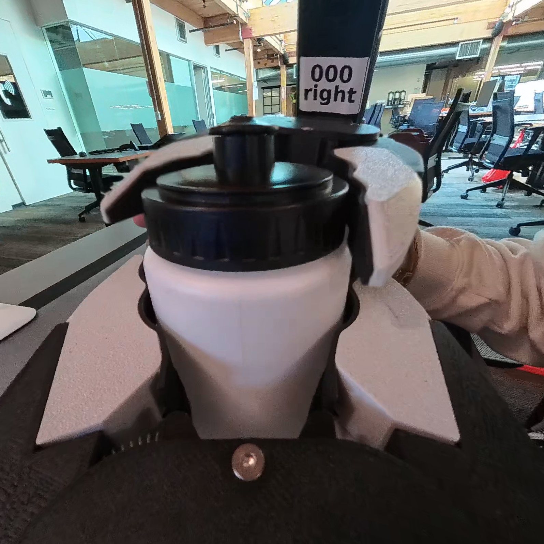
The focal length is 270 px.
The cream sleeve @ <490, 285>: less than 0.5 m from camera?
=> Yes.
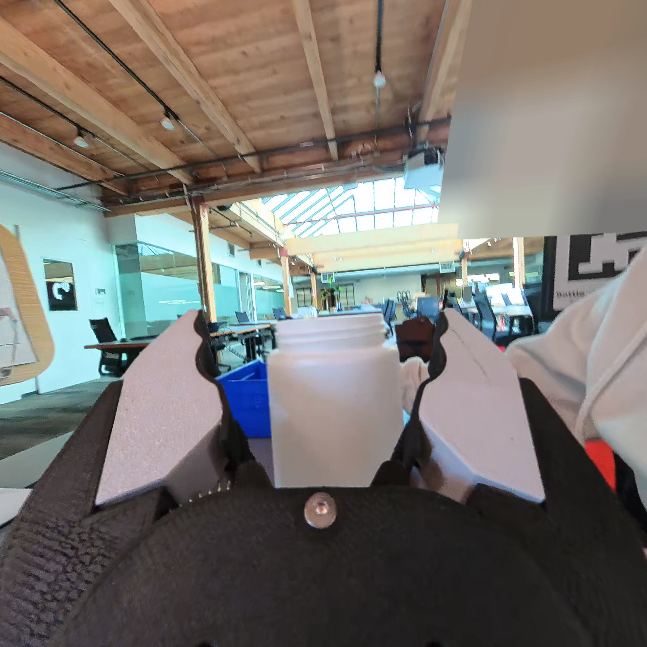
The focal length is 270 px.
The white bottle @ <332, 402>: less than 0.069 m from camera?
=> No.
